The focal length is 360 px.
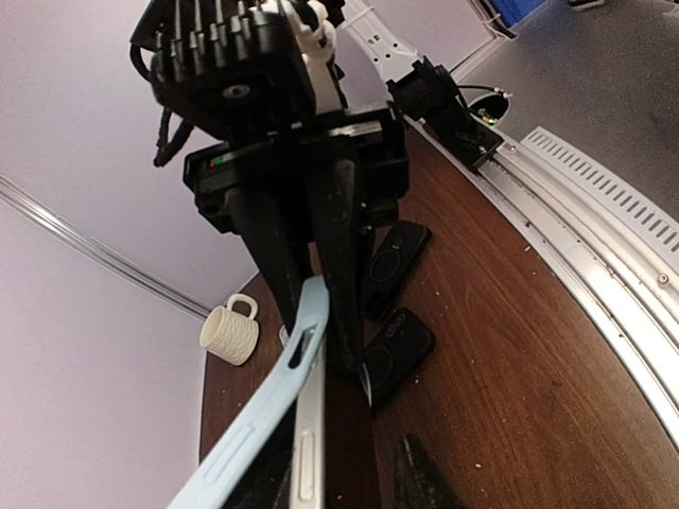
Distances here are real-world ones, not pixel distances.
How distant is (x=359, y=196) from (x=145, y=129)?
0.710 metres

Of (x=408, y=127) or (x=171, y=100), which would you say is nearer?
(x=171, y=100)

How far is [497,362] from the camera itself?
0.320 metres

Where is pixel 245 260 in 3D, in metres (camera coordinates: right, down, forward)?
(-0.265, -0.013, 0.886)

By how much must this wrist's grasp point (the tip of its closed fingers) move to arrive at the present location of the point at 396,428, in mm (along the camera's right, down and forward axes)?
(50, 125, 267)

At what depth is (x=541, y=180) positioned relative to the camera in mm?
381

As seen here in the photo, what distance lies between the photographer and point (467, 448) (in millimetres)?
293

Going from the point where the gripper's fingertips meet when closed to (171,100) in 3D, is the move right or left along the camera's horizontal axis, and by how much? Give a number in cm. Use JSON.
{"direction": "left", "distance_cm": 4.4}

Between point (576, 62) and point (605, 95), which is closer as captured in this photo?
point (605, 95)

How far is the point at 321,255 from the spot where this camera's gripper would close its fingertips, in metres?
0.070

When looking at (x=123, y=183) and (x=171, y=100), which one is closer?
(x=171, y=100)

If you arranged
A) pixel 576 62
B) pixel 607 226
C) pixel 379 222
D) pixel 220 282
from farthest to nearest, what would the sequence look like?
pixel 220 282 > pixel 576 62 > pixel 607 226 > pixel 379 222

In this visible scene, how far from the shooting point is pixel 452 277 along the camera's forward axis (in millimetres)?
415

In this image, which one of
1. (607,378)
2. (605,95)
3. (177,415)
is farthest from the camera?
(177,415)

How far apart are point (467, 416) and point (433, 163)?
0.397 metres

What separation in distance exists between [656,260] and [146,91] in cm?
84.1

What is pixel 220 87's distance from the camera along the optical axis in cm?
7.3

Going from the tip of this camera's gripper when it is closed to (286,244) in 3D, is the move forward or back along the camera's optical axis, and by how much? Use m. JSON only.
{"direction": "forward", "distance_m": 0.040}

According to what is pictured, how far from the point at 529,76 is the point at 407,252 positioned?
0.367 meters

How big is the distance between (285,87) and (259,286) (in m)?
0.734

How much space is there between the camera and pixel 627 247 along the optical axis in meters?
0.268

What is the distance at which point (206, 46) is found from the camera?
6.3 centimetres

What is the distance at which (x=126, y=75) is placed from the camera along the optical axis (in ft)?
1.816

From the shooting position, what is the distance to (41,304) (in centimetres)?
56.9

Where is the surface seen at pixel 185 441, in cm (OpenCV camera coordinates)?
(-35.0, 37.6, 64.4)

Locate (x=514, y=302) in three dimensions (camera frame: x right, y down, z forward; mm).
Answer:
(168, 38, 339)

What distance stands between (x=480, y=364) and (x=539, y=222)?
170 millimetres
